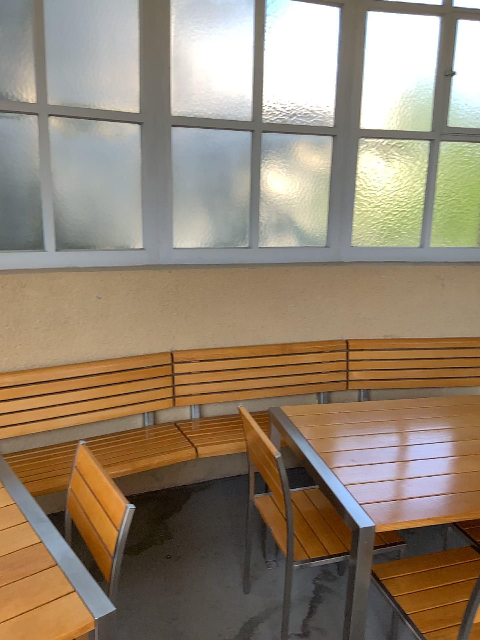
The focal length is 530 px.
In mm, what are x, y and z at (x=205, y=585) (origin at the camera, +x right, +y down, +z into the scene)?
(-146, 1169, 2291)

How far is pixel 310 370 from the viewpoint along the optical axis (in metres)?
3.17

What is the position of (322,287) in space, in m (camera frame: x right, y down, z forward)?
(0.50, -0.15, 3.16)

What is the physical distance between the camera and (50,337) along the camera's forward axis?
104 inches

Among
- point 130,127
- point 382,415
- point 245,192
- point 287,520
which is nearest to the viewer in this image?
point 287,520

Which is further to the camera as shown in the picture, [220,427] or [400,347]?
[400,347]

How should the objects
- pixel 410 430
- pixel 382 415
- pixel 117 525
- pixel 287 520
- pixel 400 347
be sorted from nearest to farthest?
pixel 117 525 → pixel 287 520 → pixel 410 430 → pixel 382 415 → pixel 400 347

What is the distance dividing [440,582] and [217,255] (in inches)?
75.3

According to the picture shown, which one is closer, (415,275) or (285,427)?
(285,427)

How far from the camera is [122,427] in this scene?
9.31ft

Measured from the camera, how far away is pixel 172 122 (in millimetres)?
2834

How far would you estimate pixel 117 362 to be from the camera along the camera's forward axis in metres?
2.76

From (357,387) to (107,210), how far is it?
5.86 ft

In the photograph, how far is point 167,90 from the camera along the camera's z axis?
278cm

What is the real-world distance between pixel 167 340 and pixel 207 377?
1.00ft

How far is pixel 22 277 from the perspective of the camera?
2.53 meters

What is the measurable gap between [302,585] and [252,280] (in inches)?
61.3

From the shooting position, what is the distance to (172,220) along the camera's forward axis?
9.69 feet

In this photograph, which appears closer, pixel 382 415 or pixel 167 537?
pixel 382 415

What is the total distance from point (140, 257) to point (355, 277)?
1275mm

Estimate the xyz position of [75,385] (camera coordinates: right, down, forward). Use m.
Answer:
(-0.82, 0.36, 2.65)

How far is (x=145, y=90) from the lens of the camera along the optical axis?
2756 millimetres

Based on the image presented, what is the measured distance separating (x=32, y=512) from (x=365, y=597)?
50.1 inches
